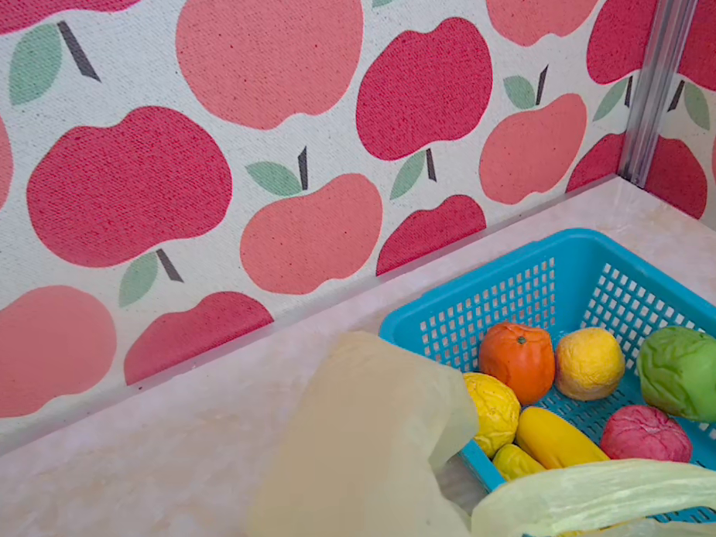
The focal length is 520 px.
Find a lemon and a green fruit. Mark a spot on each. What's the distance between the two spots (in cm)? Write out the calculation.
Lemon: at (495, 401), depth ~ 45.3 cm
Green fruit: at (686, 362), depth ~ 41.0 cm
Difference across the image ~ 14.5 cm
Depth difference = 45.3 - 41.0 = 4.3 cm
Total distance = sqrt(difference across the image**2 + depth difference**2) = sqrt(14.5**2 + 4.3**2) = 15.1 cm
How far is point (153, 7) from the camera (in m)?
0.439
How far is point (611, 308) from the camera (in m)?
0.530
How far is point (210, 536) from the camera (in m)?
0.463
